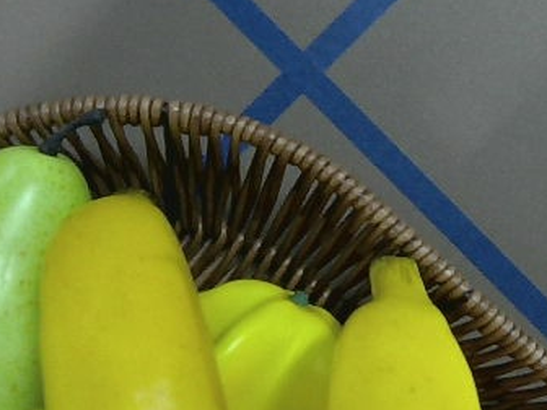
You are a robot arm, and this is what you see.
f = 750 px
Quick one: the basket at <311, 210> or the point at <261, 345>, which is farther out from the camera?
The basket at <311, 210>.
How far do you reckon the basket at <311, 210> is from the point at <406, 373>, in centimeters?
8.4 cm.
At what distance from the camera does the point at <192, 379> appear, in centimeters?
17.2 cm.
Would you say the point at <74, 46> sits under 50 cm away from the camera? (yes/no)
Yes.
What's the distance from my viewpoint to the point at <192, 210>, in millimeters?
244 mm.
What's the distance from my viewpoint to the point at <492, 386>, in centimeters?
22.5 cm.
